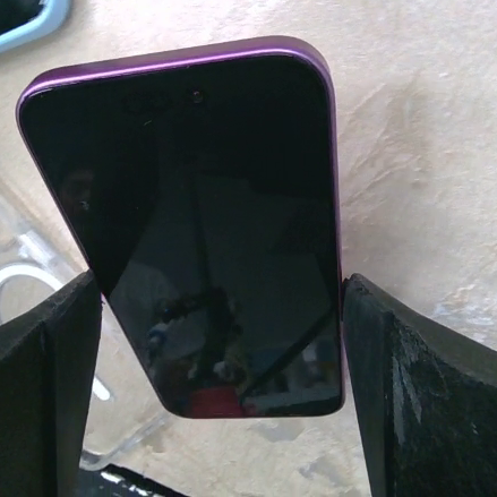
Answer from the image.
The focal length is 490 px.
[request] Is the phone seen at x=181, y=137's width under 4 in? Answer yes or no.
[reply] yes
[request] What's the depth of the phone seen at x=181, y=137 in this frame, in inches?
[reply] 4.2 in
